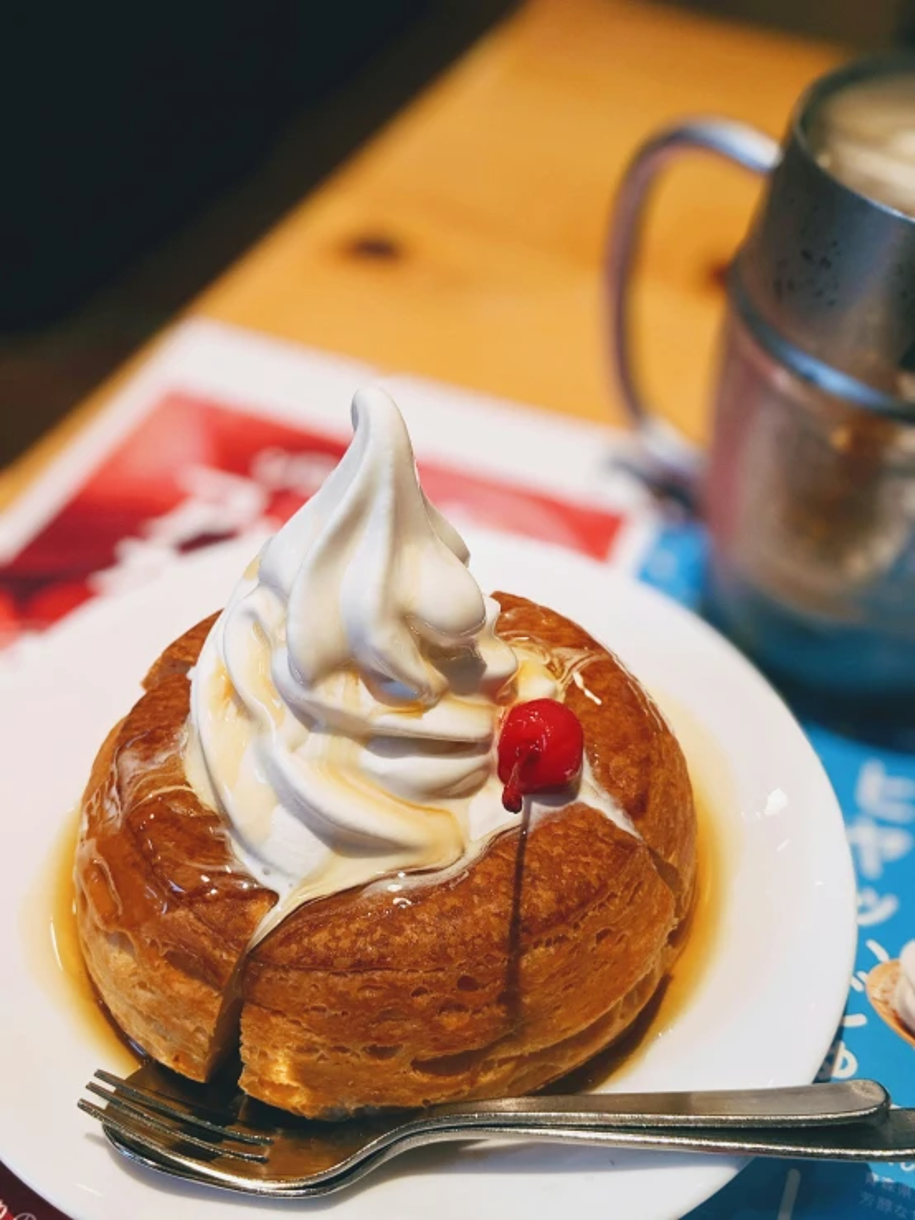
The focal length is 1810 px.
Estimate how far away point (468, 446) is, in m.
0.532
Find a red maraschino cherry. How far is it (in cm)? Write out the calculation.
Pixel: (539, 750)
Opposite edges: (509, 811), (560, 704)
Size in pixels = √((560 - 509)² + (811 - 704)²) = 119 px
Real size ≈ 2.2 cm
Distance from the camera = focal length × real size / size in pixels = 1810 × 2.2 / 119 = 33.5 cm
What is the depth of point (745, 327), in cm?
42.4
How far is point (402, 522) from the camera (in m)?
0.345
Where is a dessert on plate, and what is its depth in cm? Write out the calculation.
Pixel: (384, 819)
Opposite edges: (364, 1106), (393, 403)
Size in pixels = √((393 - 364)² + (1106 - 403)²) = 704 px
Real size ≈ 13.2 cm
Distance from the camera = focal length × real size / size in pixels = 1810 × 13.2 / 704 = 33.9 cm
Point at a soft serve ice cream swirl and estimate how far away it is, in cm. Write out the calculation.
Pixel: (355, 685)
Opposite edges: (326, 888), (390, 398)
Size in pixels = √((390 - 326)² + (888 - 398)²) = 494 px
Real size ≈ 9.4 cm
Distance from the camera = focal length × real size / size in pixels = 1810 × 9.4 / 494 = 34.4 cm
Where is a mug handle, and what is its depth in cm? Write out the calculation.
Pixel: (618, 278)
Opposite edges: (641, 469), (684, 122)
Size in pixels = √((684 - 641)² + (469 - 122)²) = 350 px
Real size ≈ 9.5 cm
Distance from the camera = focal length × real size / size in pixels = 1810 × 9.5 / 350 = 49.1 cm
